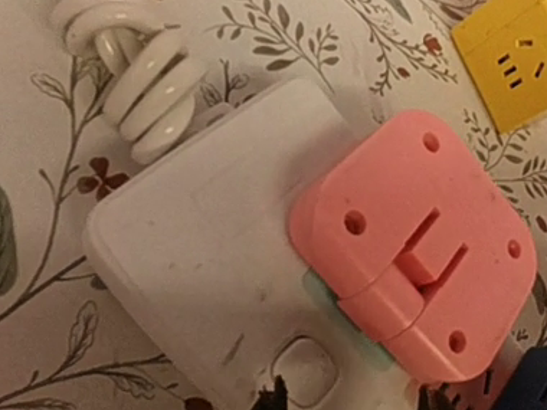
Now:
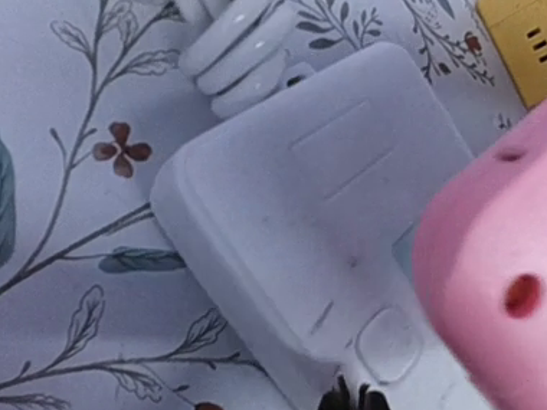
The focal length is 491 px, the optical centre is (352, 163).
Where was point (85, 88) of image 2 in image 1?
[66, 131]
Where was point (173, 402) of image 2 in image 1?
[165, 398]
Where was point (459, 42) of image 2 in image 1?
[418, 45]
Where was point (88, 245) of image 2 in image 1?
[80, 266]
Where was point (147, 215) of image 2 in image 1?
hidden
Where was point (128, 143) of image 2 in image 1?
[108, 174]
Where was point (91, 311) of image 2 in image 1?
[87, 323]
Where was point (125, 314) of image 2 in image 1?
[117, 324]
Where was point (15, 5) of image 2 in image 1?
out of view
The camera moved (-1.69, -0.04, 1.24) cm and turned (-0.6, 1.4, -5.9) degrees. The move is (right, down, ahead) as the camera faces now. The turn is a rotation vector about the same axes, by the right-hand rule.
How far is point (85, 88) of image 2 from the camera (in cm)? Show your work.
Same point in image 1: (66, 131)
Lens distortion: too large to triangulate
Depth by eye ≈ 11.1 cm
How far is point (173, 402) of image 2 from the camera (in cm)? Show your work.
Same point in image 1: (165, 398)
Lens distortion: too large to triangulate
Depth by eye ≈ 10.2 cm
